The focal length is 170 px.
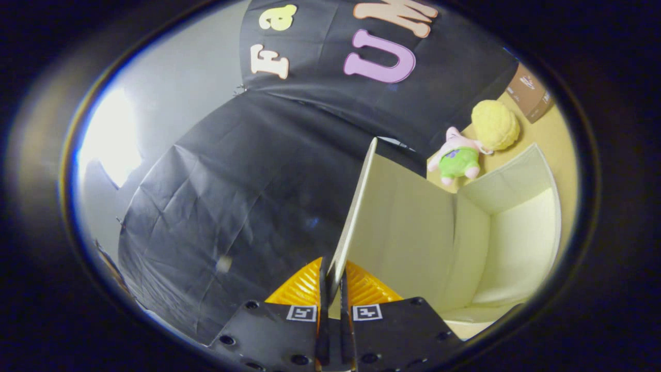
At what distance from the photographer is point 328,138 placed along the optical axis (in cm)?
84.6

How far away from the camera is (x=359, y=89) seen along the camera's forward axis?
28.96 inches

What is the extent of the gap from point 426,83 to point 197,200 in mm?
1263

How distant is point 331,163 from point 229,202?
1.677 ft

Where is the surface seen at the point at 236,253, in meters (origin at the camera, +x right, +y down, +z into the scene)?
(-0.400, 0.283, 0.564)

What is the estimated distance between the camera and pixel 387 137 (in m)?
0.950

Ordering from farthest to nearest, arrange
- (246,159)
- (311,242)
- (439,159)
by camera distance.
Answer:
(246,159) → (311,242) → (439,159)

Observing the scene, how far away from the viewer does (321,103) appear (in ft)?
2.980

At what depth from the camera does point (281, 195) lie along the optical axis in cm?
68.7

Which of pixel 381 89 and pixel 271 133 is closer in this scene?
pixel 381 89

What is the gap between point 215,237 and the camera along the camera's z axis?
1.886 ft

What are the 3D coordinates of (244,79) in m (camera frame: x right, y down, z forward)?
(-0.691, -0.990, 0.859)

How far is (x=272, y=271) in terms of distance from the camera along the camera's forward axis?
1.826 feet

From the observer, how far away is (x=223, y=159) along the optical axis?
0.719m

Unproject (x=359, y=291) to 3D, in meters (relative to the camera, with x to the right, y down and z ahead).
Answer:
(0.016, 0.074, 0.092)

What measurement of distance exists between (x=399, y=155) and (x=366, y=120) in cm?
31.1

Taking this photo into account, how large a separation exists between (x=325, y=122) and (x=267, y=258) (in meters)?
0.830

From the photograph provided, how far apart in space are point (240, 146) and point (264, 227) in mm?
504

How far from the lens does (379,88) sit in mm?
686

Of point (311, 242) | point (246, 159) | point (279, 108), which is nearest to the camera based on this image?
point (311, 242)

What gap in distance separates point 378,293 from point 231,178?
80.1cm

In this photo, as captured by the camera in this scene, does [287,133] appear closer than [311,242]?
No

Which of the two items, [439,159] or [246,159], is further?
[246,159]
